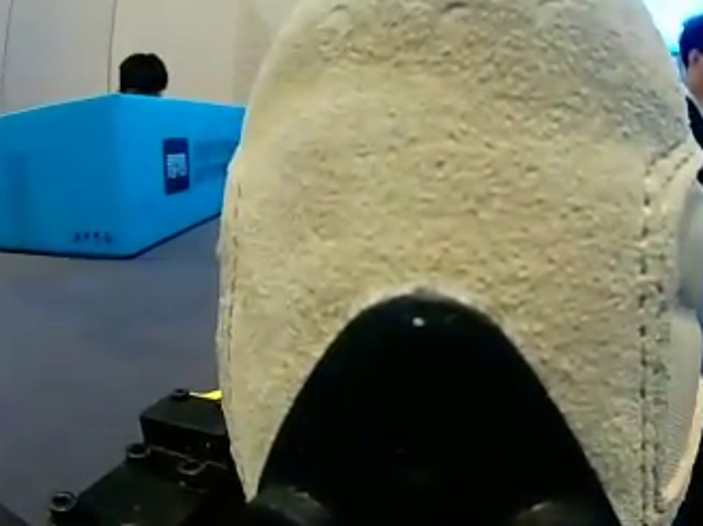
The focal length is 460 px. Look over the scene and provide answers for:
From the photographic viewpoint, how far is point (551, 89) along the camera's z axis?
0.149ft

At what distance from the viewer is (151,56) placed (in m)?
1.479

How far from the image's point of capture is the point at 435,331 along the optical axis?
0.151ft

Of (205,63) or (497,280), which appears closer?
(497,280)

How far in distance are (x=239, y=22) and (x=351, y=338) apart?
3.045m

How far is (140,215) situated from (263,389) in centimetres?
38.7

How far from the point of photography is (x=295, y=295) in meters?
0.056

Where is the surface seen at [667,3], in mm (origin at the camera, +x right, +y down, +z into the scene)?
(1146, -980, 1194)

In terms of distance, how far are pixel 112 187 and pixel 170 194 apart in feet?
0.301

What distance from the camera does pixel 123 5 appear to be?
2.080 m

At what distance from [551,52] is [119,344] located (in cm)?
23.9

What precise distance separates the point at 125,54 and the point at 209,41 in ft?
1.835

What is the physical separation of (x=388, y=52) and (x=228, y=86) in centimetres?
293.2

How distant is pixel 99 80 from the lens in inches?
83.58

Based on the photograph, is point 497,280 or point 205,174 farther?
point 205,174

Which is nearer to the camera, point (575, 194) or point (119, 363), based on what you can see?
point (575, 194)

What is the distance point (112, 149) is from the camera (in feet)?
1.145

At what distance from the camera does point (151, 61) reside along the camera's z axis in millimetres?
1480

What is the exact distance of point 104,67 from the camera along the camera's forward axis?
213.0 cm

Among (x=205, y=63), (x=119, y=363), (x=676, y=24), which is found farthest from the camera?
(x=205, y=63)

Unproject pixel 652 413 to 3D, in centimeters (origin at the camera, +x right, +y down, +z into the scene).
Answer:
(3.6, 2.1, 4.6)

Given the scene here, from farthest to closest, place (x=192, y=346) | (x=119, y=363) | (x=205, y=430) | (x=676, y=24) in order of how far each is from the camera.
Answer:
(x=676, y=24) → (x=192, y=346) → (x=119, y=363) → (x=205, y=430)

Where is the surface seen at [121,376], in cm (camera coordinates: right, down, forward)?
(-10.9, 5.4, 18.7)
